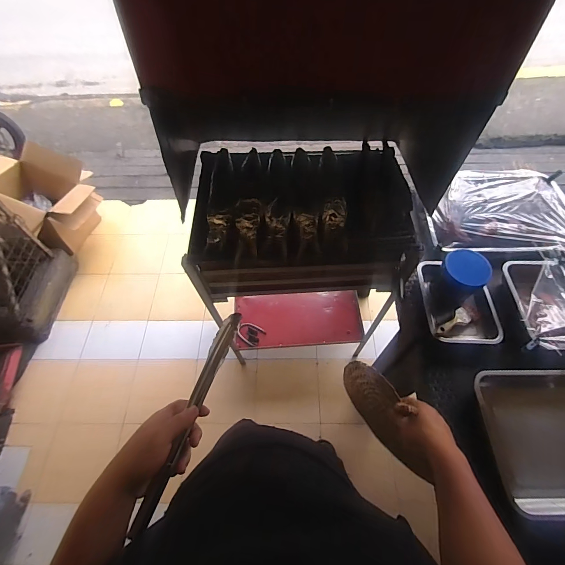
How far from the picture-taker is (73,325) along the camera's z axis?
164.2 centimetres

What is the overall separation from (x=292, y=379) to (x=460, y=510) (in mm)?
1132

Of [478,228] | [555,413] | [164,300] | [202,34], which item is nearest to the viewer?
[202,34]

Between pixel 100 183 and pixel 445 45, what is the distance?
7.312 ft

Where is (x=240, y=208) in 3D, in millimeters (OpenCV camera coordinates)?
(-108, -189, 822)

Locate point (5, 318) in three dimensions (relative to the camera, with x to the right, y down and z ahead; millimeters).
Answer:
(-1256, 165, 1460)

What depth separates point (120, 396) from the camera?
150.3 centimetres

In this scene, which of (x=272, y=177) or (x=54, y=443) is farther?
(x=54, y=443)

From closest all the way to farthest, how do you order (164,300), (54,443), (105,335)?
(54,443), (105,335), (164,300)

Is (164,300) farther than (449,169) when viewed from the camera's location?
Yes

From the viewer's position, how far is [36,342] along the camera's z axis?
1.55 m

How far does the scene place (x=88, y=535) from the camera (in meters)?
0.39

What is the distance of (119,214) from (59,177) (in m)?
0.40

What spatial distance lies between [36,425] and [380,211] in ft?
5.26

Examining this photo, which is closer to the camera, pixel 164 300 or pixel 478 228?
pixel 478 228

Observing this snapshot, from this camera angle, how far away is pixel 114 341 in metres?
1.62

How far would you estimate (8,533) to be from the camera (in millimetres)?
1129

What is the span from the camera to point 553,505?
0.70 m

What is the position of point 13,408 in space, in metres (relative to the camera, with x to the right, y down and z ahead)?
(-1.158, 0.542, 1.384)

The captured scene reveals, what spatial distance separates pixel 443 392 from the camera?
809 mm

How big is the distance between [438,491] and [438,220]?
76.6cm

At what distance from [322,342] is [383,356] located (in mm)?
350

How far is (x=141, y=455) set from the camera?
0.41 m
